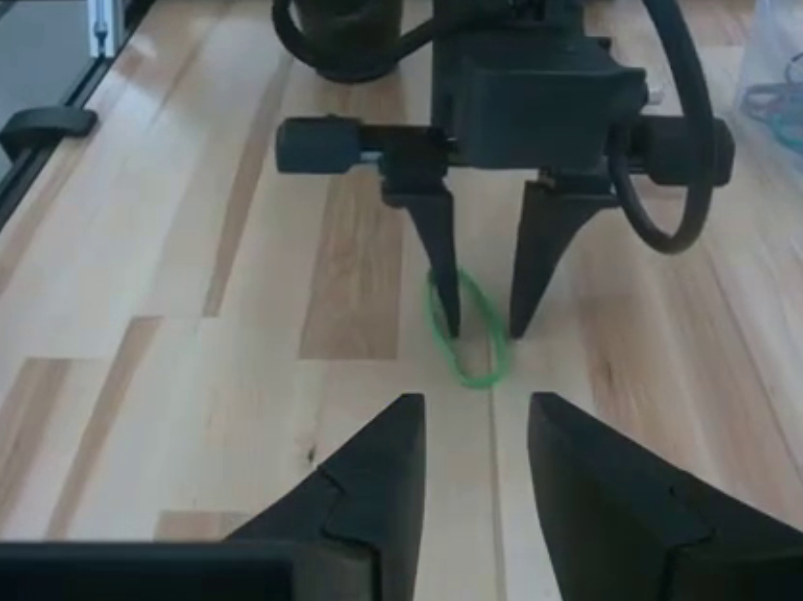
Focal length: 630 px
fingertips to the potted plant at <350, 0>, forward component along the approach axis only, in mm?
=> Around 347 millimeters to go.
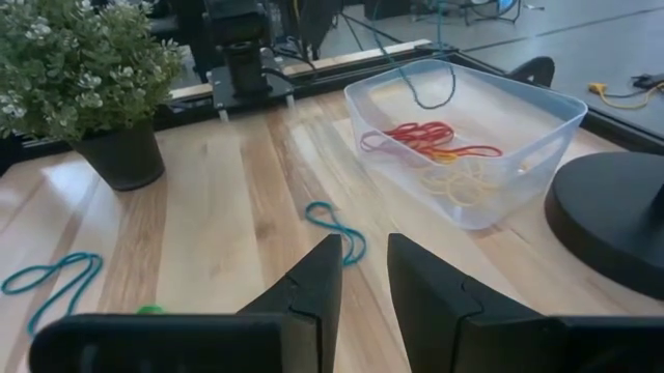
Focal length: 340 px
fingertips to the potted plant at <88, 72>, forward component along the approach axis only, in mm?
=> Around 205 millimeters to go.
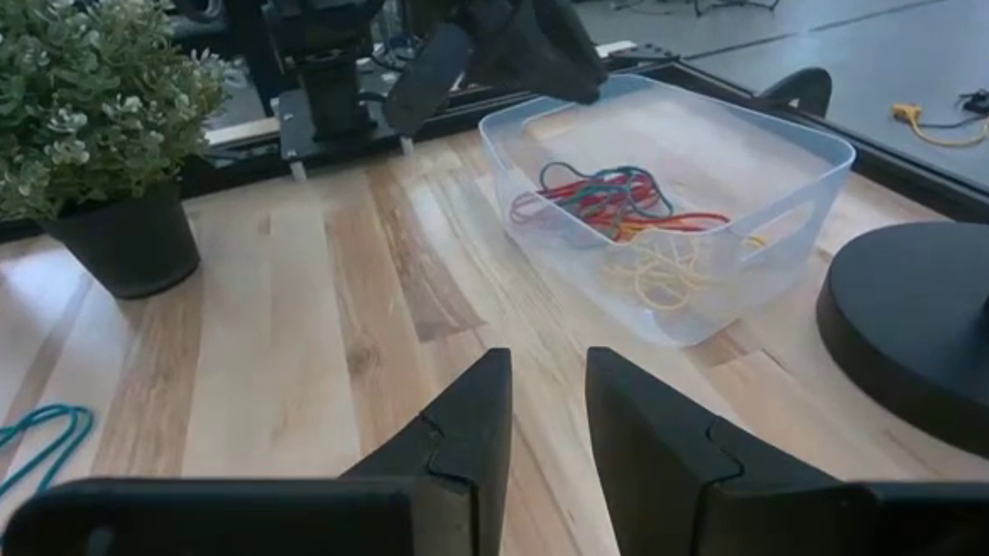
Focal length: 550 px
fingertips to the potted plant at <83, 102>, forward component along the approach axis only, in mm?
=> Around 204 millimeters to go.
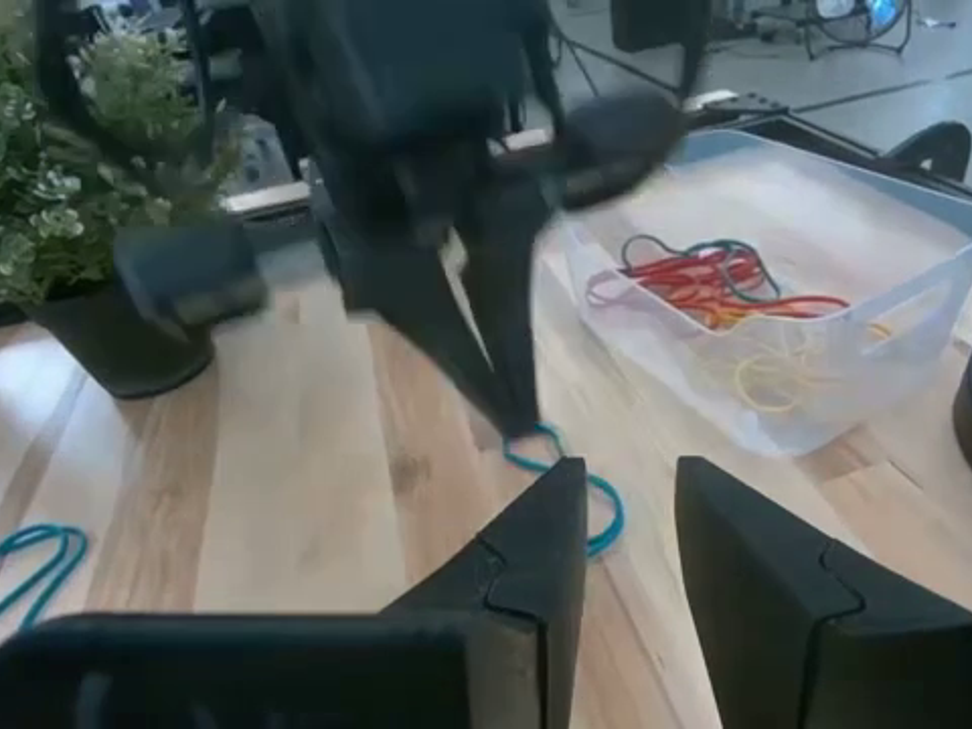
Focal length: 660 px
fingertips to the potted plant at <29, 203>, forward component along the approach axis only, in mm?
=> Around 190 millimeters to go.
